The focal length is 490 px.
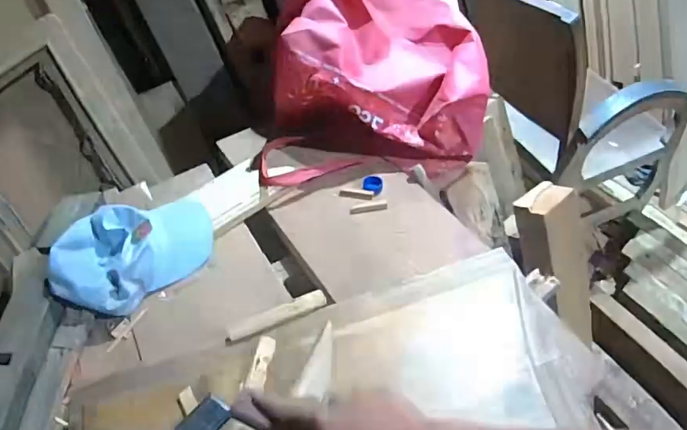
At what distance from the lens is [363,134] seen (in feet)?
2.69

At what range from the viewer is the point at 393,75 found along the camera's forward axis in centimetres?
78.4

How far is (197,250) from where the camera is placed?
69.1cm

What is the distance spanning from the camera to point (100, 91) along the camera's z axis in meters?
0.79

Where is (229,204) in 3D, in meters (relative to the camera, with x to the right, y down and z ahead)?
(-0.174, -0.018, 0.734)

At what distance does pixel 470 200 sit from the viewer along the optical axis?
84.8cm

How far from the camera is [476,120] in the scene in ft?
2.52

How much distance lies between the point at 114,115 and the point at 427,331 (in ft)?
2.20

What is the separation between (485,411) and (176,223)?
1.682 feet

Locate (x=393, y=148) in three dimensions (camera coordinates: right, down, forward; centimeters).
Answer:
(8.4, -11.3, 81.4)

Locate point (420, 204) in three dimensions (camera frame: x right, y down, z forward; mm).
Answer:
(117, -17, 733)

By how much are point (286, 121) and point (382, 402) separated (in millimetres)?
597

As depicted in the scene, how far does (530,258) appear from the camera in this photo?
849mm

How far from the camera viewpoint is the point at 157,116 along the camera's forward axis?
1.03 m

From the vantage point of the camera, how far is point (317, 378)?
47.4 cm
